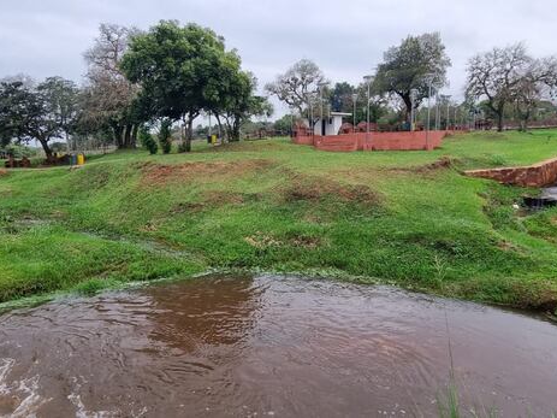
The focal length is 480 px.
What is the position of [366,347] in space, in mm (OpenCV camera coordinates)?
(1494, 2376, 8365)

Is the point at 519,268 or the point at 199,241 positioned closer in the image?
the point at 519,268

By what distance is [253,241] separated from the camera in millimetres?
14357

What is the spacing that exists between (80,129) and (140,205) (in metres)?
27.2

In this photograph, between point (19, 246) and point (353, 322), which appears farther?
point (19, 246)

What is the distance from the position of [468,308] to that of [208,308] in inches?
213

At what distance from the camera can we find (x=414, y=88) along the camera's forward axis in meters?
49.9

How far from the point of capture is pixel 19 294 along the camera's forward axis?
10665mm

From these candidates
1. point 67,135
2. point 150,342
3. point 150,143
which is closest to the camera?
point 150,342

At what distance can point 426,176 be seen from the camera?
19811 mm

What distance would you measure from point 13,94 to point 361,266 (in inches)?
1466

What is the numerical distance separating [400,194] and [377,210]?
6.38ft

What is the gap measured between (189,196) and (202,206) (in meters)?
1.25

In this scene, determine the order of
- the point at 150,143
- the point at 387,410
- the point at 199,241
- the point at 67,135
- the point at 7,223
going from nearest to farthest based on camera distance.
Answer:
the point at 387,410
the point at 199,241
the point at 7,223
the point at 150,143
the point at 67,135

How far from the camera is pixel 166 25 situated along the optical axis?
1162 inches

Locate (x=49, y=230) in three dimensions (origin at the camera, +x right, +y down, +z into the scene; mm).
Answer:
(-7972, 754, 16182)

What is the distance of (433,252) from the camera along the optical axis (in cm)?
1251

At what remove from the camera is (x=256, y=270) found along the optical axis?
41.9 feet

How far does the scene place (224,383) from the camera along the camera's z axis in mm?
7174

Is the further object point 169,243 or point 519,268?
point 169,243

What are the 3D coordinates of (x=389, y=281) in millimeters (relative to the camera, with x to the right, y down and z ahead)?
(2637, 1733, 11738)

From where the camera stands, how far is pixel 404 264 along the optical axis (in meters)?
12.2

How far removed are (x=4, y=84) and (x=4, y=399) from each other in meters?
39.3
